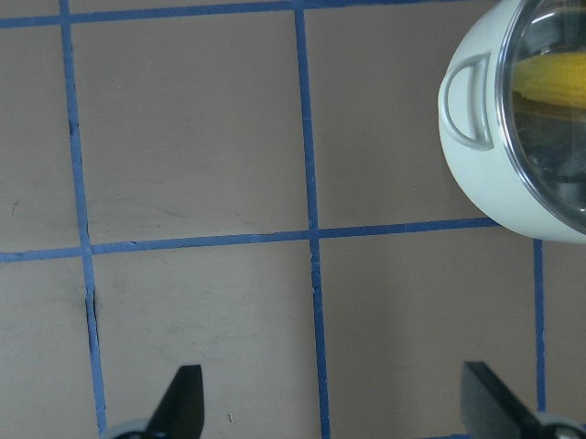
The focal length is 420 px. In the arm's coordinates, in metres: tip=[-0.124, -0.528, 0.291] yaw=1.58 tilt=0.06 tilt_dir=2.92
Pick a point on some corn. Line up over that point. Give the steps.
Corn: pixel (552, 78)
Spot straight below the gripper: (303, 263)
Offset right in the image ≈ 0.210 m
Offset up in the image ≈ 0.169 m
Image right, in the arm's axes = (cos(yaw), sin(yaw)) = (cos(1.58), sin(1.58)) = (-0.009, 1.000)
Image up, in the arm's axes = (-sin(yaw), cos(yaw)) = (-1.000, -0.009)
Move = offset right × image right + offset up × image up = 0.210 × (-0.009, 1.000) + 0.169 × (-1.000, -0.009) = (-0.171, 0.208) m
Goal = tip + move = (-0.124, -0.528) + (-0.171, 0.208) = (-0.295, -0.320) m
Distance to move = √((-0.171)² + 0.208²) = 0.269 m
Lined up already (within 0.02 m)? 0.269 ≥ 0.02, so no
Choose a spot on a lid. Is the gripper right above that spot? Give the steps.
Lid: pixel (542, 58)
Spot straight below the gripper: (303, 263)
Offset right in the image ≈ 0.204 m
Offset up in the image ≈ 0.187 m
Image right, in the arm's axes = (cos(yaw), sin(yaw)) = (cos(1.58), sin(1.58)) = (-0.009, 1.000)
Image up, in the arm's axes = (-sin(yaw), cos(yaw)) = (-1.000, -0.009)
Move = offset right × image right + offset up × image up = 0.204 × (-0.009, 1.000) + 0.187 × (-1.000, -0.009) = (-0.189, 0.202) m
Goal = tip + move = (-0.124, -0.528) + (-0.189, 0.202) = (-0.313, -0.326) m
Distance to move = √((-0.189)² + 0.202²) = 0.277 m
Lined up (within 0.02 m)? 0.277 ≥ 0.02, so no
